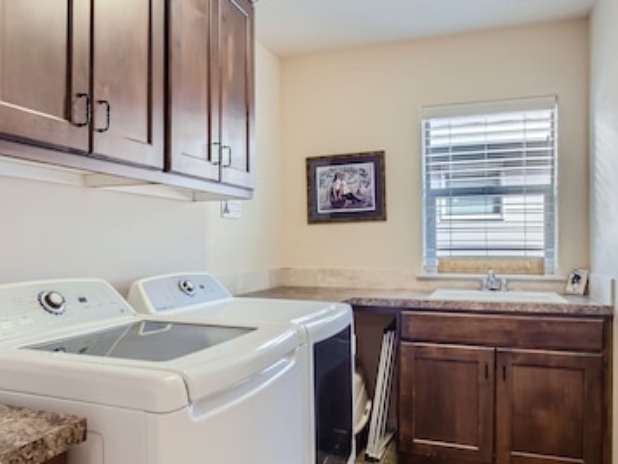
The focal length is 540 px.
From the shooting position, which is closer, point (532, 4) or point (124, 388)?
point (124, 388)

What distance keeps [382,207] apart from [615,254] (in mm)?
1353

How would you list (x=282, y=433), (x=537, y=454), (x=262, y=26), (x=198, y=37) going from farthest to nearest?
(x=262, y=26) > (x=537, y=454) > (x=198, y=37) > (x=282, y=433)

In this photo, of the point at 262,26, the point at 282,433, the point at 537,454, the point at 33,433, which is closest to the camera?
the point at 33,433

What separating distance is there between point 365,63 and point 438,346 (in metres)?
1.85

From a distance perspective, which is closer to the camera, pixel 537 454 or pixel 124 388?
pixel 124 388

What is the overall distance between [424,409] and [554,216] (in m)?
1.34

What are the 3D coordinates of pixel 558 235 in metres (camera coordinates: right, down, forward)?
(1.39, 0.03, 3.20)

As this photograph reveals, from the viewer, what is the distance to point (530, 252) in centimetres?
326

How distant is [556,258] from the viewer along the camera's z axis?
3.20 metres

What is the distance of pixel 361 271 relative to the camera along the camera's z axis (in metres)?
3.53

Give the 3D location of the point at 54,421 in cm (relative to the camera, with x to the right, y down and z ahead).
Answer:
(-45, 33, 90)

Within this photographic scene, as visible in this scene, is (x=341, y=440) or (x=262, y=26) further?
(x=262, y=26)

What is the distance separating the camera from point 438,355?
2.77 meters

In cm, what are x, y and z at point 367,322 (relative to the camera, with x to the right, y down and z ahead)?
(36, 58, 346)

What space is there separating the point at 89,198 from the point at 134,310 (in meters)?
0.42

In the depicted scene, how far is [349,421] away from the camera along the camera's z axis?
2.19 m

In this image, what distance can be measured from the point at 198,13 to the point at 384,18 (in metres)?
1.47

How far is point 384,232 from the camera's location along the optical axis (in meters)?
3.51

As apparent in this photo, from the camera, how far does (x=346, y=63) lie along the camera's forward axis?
361 centimetres

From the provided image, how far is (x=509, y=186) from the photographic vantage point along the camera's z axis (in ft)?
10.9

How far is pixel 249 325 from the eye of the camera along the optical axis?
5.14 feet

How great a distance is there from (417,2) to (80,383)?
2.60 meters
